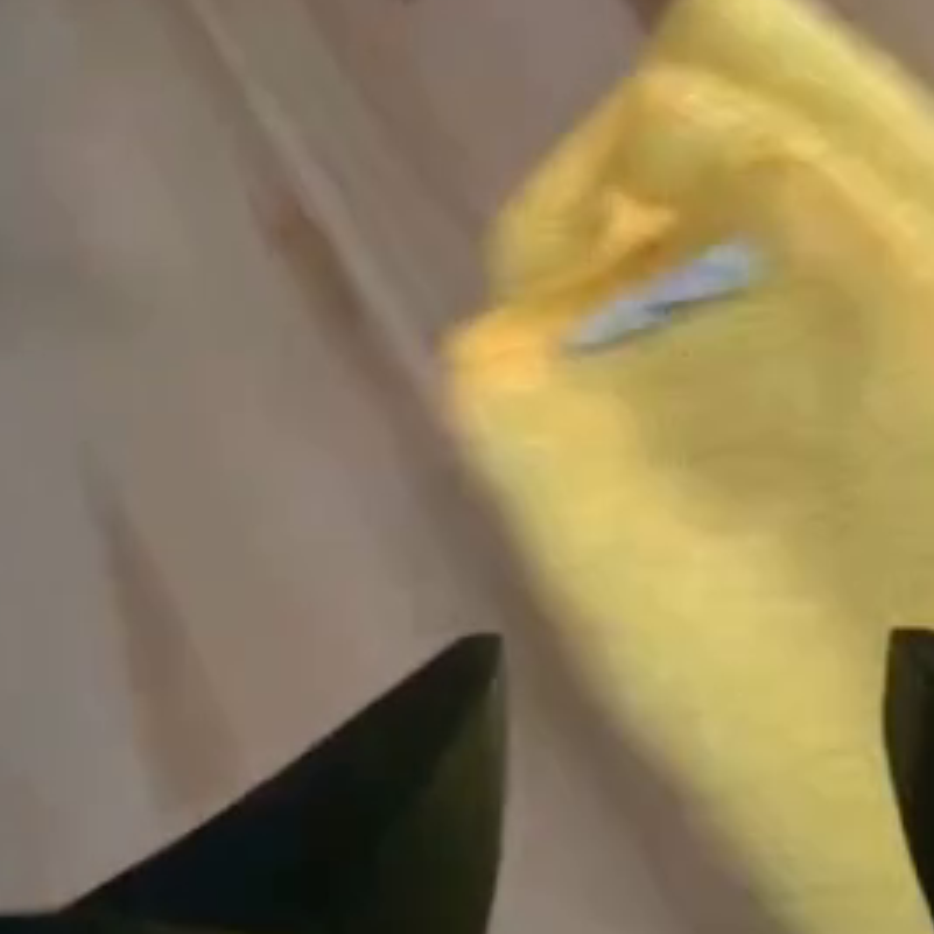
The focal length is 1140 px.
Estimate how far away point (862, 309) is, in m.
0.181
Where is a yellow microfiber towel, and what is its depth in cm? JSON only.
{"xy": [841, 425], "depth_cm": 18.4}
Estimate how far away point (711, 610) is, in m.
0.193
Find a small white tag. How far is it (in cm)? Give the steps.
Pixel: (715, 274)
Edges: (572, 345), (754, 255)
Span in the image = √((754 − 572)² + (345 − 255)²) = 203 px
Actual span ≈ 3.8 cm
Distance from the camera = focal length × actual span / span in the image = 1140 × 3.8 / 203 = 21.3 cm
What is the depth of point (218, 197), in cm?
29.8
